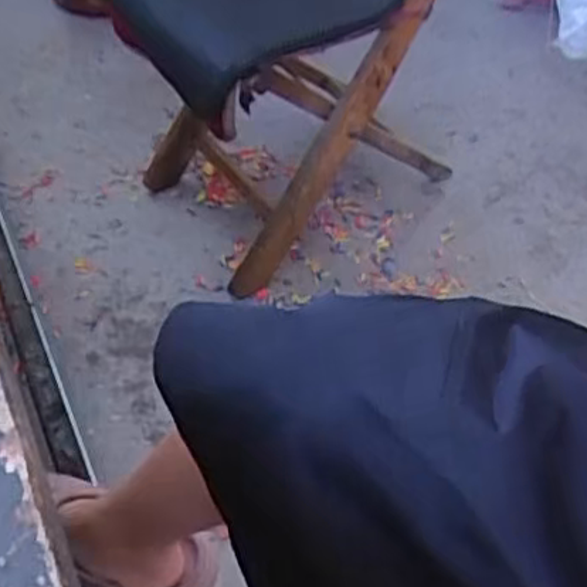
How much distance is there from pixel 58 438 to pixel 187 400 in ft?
1.41

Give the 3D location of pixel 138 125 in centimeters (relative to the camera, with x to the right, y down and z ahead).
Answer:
(-26.6, -29.1, 149.1)

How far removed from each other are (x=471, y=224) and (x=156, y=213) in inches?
19.42

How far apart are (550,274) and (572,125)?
1.123 feet

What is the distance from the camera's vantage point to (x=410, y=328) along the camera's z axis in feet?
1.50

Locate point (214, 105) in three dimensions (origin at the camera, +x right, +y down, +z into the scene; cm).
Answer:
(-9.4, -22.7, 103.3)

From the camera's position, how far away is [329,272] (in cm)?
122.5

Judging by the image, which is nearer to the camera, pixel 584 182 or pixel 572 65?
pixel 584 182

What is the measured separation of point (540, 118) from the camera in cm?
139.3

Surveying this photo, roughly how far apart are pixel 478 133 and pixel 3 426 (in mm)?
1091

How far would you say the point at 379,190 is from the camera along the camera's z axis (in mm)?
1309

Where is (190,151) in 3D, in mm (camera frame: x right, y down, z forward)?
(-159, -223, 1342)

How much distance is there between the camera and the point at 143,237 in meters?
1.33

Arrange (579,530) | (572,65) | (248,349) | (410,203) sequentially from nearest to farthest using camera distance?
(579,530), (248,349), (410,203), (572,65)

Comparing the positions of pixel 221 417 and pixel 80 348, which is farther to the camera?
pixel 80 348

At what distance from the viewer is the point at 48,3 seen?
1.72 meters

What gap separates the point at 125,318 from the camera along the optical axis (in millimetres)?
1221

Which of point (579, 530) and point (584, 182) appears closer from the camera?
point (579, 530)

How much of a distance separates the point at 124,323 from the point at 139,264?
10.9cm

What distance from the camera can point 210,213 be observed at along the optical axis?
52.81 inches

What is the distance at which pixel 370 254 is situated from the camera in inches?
49.03

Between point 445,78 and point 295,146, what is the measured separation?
289 mm

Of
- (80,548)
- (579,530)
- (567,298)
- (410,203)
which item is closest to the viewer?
(579,530)
